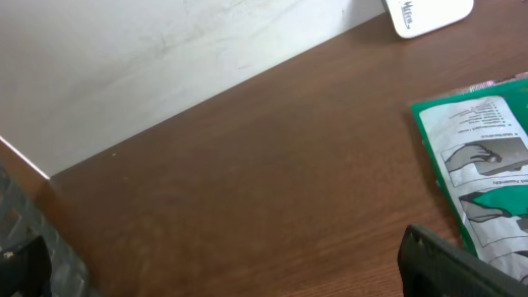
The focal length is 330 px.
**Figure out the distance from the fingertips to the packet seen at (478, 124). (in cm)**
It's 27 centimeters.

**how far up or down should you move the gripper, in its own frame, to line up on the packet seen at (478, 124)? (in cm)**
Shift 4 centimeters down.

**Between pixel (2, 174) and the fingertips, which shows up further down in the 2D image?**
The fingertips are further down in the 2D image.

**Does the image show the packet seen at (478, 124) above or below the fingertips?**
The packet seen at (478, 124) appears above the fingertips in the image.

